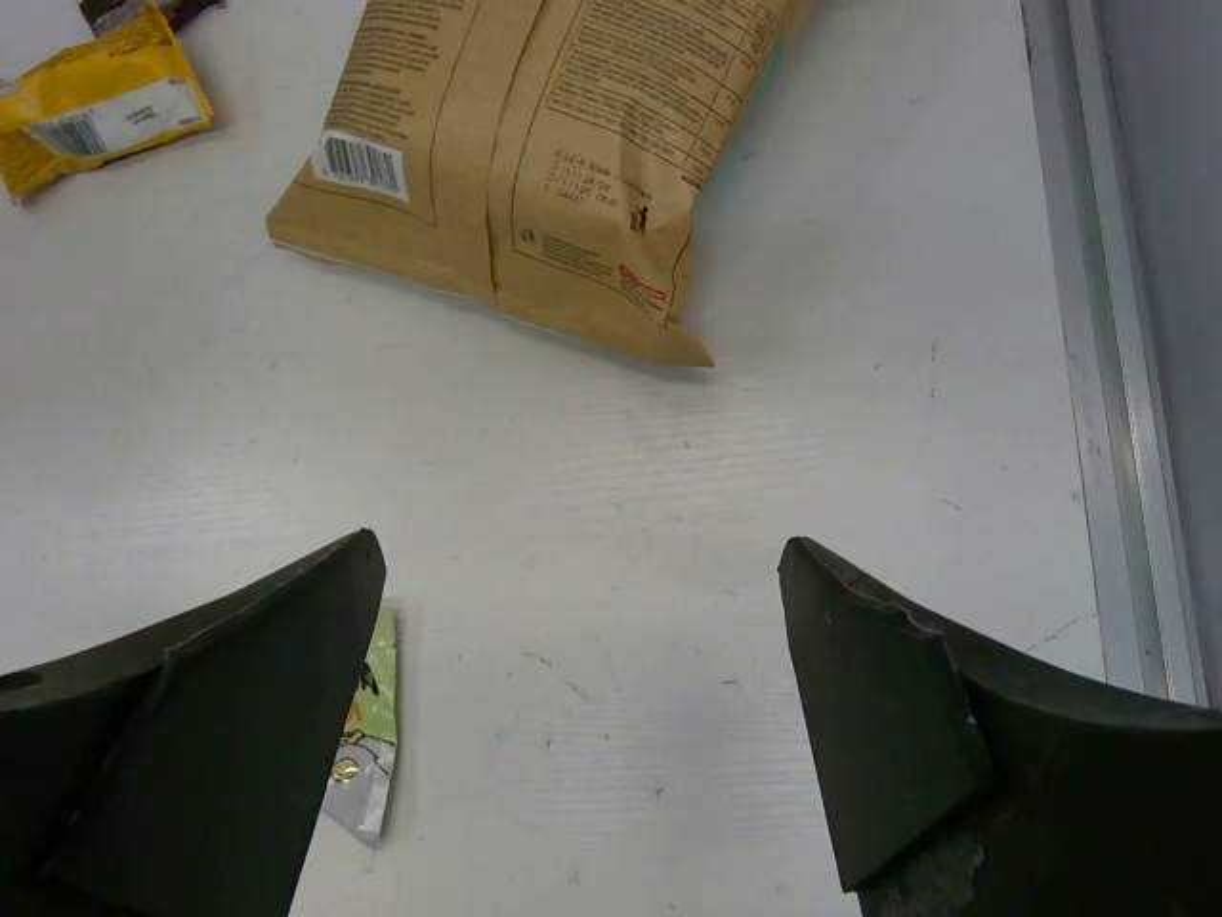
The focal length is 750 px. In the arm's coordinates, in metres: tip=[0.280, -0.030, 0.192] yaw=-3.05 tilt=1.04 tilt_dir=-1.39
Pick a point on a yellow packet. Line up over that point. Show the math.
Yellow packet: pixel (111, 96)
Spot straight below the gripper: (657, 570)
Gap right in the image: about -0.265 m
Gap up in the image: about 0.224 m
Image right, in the arm's axes = (cos(yaw), sin(yaw)) = (cos(-3.05), sin(-3.05)) = (-0.996, -0.091)
Image up, in the arm's axes = (-sin(yaw), cos(yaw)) = (0.091, -0.996)
Move = gap right * image right + gap up * image up = -0.265 * (-0.996, -0.091) + 0.224 * (0.091, -0.996) = (0.284, -0.199) m
New position = tip + move = (0.280, -0.030) + (0.284, -0.199) = (0.564, -0.229) m
Distance to move = sqrt(0.284^2 + (-0.199)^2) = 0.347 m
Lined up already (within 0.02 m)? 0.347 >= 0.02, so no
